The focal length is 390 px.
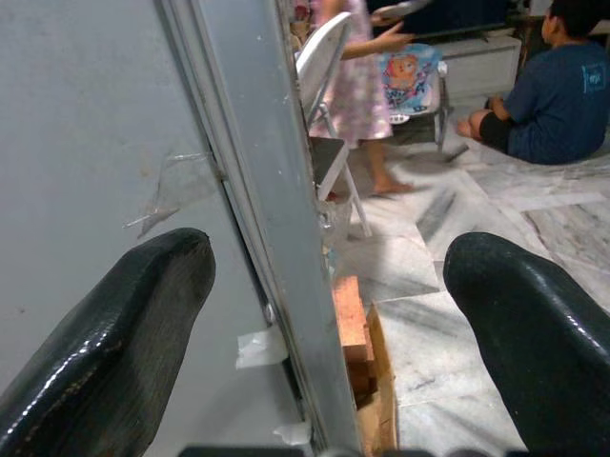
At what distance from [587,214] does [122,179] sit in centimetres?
154.4

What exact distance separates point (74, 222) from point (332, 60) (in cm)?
92.9

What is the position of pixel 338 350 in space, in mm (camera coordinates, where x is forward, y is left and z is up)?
(262, -21, -82)

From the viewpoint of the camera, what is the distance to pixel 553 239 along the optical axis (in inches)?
48.85

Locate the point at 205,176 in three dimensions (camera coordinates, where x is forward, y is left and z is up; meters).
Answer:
(0.175, 0.046, 0.024)

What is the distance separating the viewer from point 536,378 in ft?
0.227

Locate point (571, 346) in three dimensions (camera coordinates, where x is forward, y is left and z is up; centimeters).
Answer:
(6.1, -4.1, -1.8)

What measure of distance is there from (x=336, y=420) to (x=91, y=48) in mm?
300

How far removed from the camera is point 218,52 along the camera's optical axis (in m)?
0.143

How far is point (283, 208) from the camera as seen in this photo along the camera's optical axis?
7.34 inches

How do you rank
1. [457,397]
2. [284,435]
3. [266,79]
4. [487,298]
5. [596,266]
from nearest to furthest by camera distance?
[487,298], [266,79], [284,435], [457,397], [596,266]

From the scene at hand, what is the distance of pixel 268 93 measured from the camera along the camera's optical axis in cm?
15.5

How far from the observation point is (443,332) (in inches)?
39.98

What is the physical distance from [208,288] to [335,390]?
215 mm

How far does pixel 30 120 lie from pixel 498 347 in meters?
0.180

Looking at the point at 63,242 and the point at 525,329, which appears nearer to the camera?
the point at 525,329

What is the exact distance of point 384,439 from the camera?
0.781 meters

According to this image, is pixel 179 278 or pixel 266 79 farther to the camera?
pixel 266 79

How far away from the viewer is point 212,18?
13.5 centimetres

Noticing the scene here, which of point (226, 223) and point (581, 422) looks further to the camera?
point (226, 223)

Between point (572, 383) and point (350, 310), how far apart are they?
0.821 meters

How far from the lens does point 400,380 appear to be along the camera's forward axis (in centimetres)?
92.9

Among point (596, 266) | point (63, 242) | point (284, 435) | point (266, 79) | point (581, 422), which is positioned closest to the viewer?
point (581, 422)
